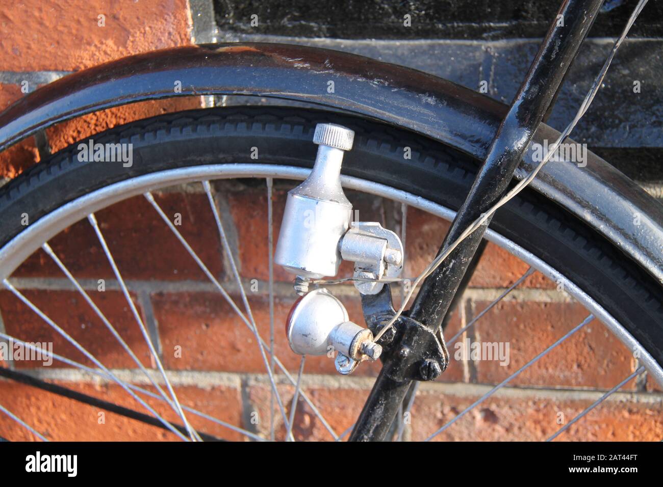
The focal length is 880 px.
The 3D distance between the knurled knob located at column 333, row 136 and the bicycle spoke located at column 271, row 299 comes to 6.2 in.
Of the bicycle spoke located at column 271, row 299 and the silver metal fitting located at column 317, row 211, the shallower in depth is the silver metal fitting.
From where the picture was taken, the knurled knob located at column 333, row 136 is about 19.2 in away.
The camera is separated from the red brick located at column 231, row 334 by 28.1 in.
Seen from the camera, pixel column 596, row 340 lies at a depth of 26.6 in.
The range from the camera to pixel column 472, row 339 is 27.2 in.
The real-world distance between the red brick located at column 231, row 334 and the silver metal fitting located at column 317, row 211 is approximately 10.4 in.
